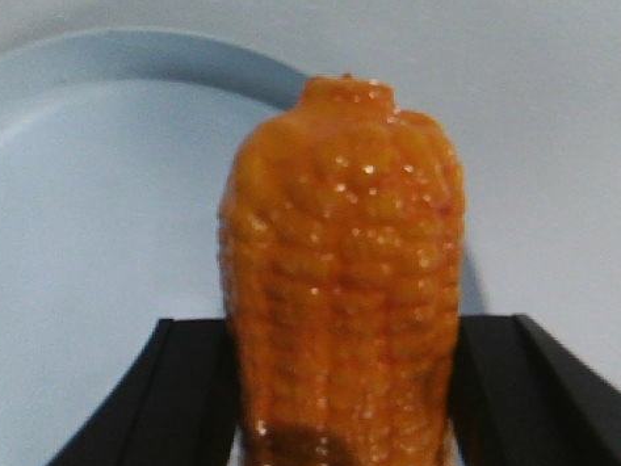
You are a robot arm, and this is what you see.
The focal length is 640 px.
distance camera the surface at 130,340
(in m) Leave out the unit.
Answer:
0.200
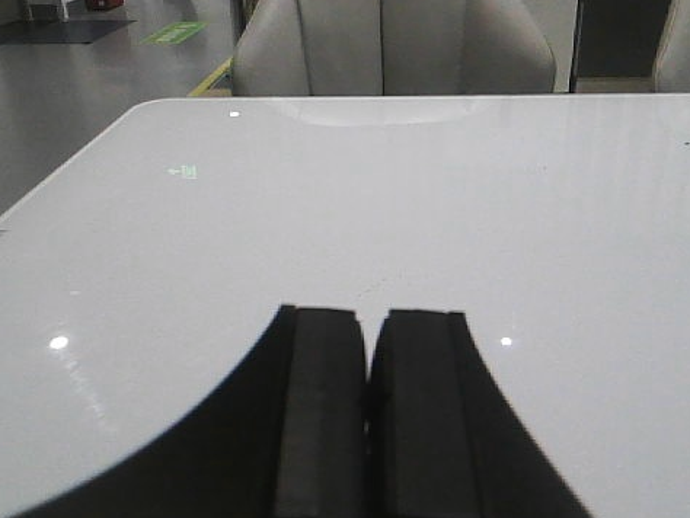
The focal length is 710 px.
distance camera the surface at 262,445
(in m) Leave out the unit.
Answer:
0.080
